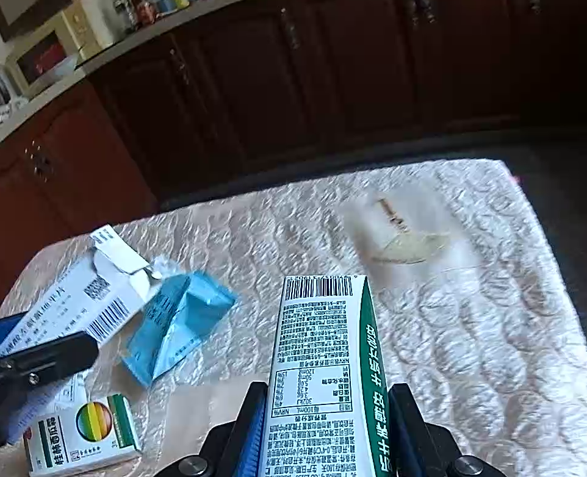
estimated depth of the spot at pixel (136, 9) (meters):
1.296
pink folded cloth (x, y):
Can't see any pink folded cloth.
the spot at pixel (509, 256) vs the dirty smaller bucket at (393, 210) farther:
Dirty smaller bucket not found.
